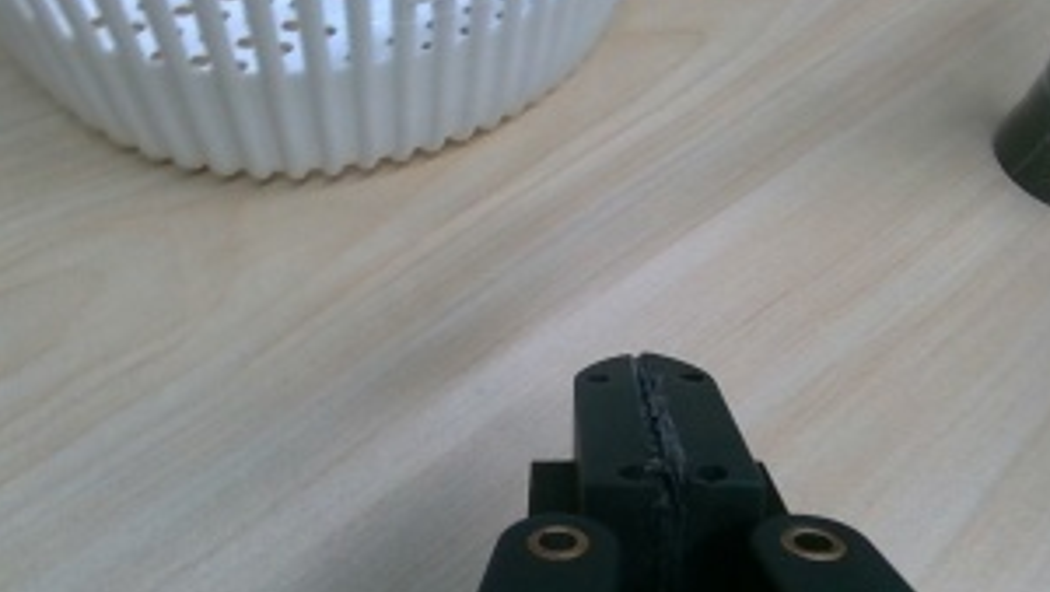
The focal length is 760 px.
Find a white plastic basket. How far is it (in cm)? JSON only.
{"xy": [264, 61], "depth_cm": 13.2}
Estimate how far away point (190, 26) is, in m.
0.128
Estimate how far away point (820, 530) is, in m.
0.074
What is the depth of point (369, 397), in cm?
14.3
